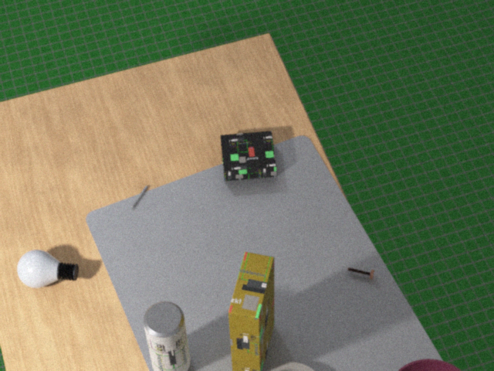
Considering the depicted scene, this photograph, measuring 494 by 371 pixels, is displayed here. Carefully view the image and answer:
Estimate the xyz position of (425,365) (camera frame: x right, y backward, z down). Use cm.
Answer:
(24.2, -146.0, 24.4)

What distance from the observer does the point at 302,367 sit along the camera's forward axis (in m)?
1.468

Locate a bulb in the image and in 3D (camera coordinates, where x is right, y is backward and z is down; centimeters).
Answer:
[44, 269], at (-29.0, -154.0, 12.0)

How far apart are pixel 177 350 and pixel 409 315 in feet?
1.135

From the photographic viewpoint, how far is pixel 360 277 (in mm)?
1575

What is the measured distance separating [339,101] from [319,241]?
4.328 feet

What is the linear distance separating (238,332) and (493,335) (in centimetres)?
125.5

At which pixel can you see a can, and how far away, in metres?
(167,337), 1.380 metres

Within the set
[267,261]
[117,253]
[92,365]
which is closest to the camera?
[267,261]

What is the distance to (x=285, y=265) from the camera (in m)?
1.589

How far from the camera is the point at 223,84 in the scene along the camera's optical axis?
179.4 cm

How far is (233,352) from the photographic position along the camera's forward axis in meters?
1.427

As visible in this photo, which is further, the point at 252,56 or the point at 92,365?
the point at 252,56

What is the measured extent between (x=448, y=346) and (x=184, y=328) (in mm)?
1203

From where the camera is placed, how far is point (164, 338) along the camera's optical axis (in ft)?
4.537

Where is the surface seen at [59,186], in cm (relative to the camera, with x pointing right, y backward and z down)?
(-29.2, -168.1, 0.2)

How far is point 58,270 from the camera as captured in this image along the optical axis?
5.080 feet

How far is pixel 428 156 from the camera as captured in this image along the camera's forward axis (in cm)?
277.6

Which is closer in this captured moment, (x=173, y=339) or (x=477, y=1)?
(x=173, y=339)
